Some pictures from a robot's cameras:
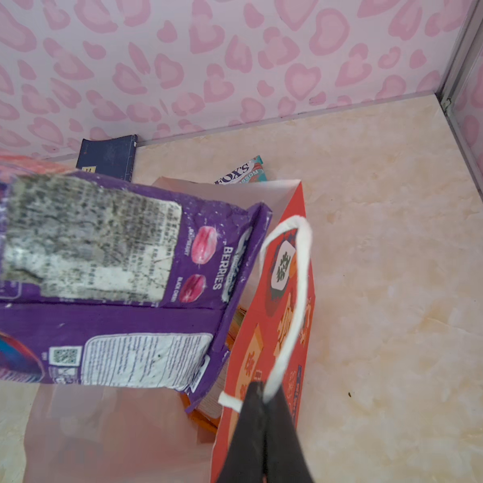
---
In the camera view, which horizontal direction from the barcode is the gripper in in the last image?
right
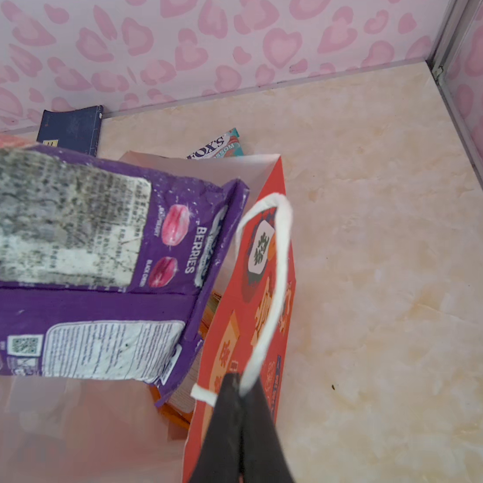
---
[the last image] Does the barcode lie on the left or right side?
left
